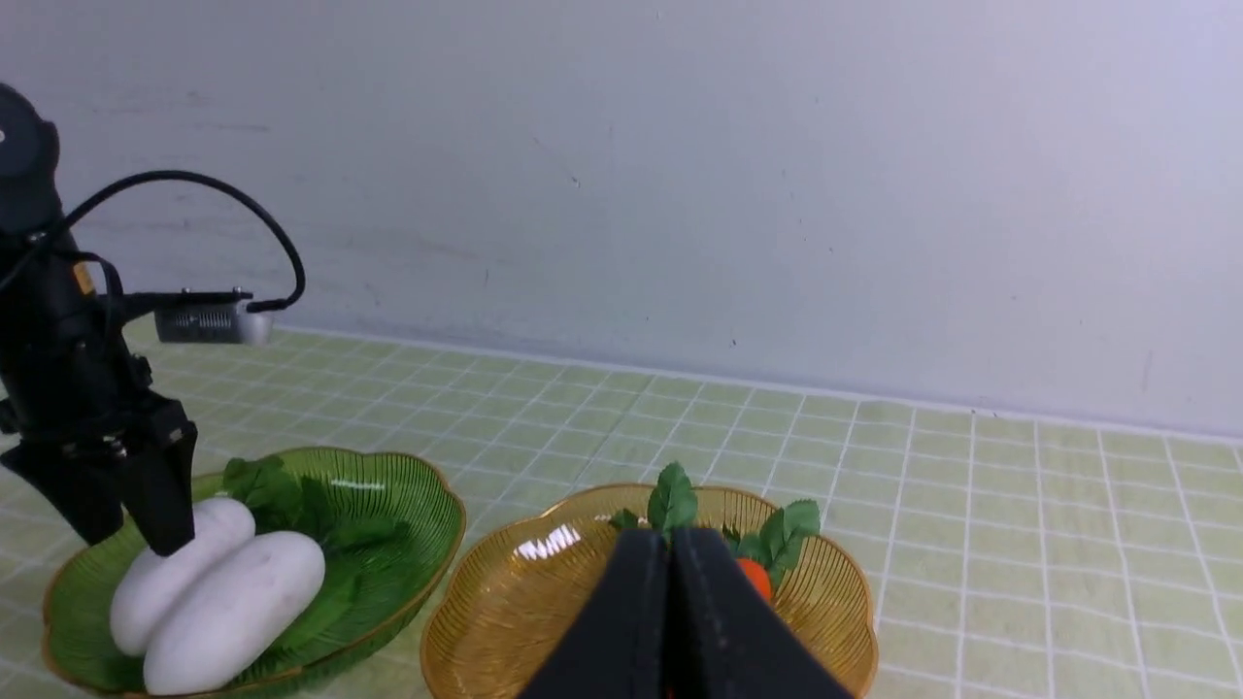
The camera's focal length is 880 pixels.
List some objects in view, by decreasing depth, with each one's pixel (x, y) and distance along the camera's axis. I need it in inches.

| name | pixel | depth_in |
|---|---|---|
| green leafy vegetable | [274, 496] | 25.1 |
| green leafy vegetable | [339, 590] | 22.8 |
| green oval plate | [395, 579] | 22.8 |
| green leafy vegetable | [673, 503] | 22.6 |
| green leafy vegetable | [780, 541] | 21.9 |
| orange oval plate | [508, 604] | 21.5 |
| white eggplant | [225, 621] | 19.8 |

